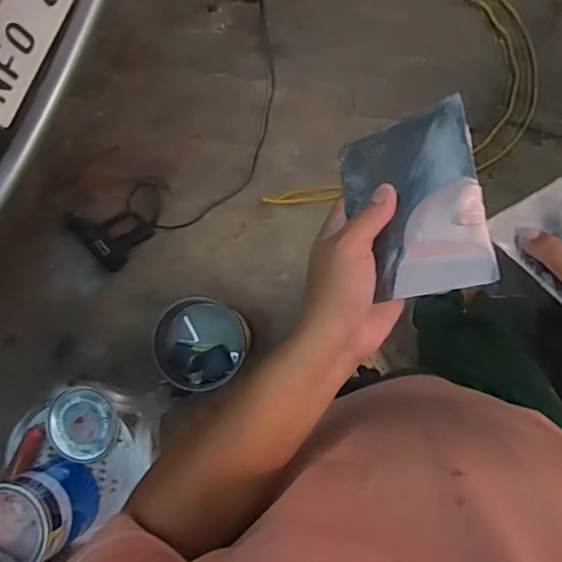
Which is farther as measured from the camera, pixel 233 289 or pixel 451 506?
pixel 233 289

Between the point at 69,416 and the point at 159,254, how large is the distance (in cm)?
63.3

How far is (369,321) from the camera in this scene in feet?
1.24

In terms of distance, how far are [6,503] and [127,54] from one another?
52.07 inches

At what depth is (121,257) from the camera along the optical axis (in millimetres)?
1596

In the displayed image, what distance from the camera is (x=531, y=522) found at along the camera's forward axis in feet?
1.02

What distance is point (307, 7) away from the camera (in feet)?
5.21

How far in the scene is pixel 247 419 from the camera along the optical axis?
0.38 m

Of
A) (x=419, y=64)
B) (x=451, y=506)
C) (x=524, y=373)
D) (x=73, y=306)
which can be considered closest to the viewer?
(x=451, y=506)

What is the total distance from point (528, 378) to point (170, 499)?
525 millimetres

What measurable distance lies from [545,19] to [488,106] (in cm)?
32.9

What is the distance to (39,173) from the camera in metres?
1.57

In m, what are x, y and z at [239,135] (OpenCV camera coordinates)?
(-0.129, -0.451, 1.621)

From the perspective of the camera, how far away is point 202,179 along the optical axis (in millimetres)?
1598

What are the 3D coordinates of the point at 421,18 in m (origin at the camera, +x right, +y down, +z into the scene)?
(0.404, -0.752, 1.502)

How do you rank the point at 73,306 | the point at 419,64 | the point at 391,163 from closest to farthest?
1. the point at 391,163
2. the point at 419,64
3. the point at 73,306

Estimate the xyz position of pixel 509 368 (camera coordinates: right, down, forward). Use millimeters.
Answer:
(310, 118, 710)

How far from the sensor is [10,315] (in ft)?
5.12

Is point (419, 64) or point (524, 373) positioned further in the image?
point (419, 64)

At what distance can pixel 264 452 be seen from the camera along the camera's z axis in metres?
0.39

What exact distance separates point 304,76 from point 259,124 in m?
0.20

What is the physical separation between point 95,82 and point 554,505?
5.586 feet

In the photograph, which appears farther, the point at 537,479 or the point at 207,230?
the point at 207,230
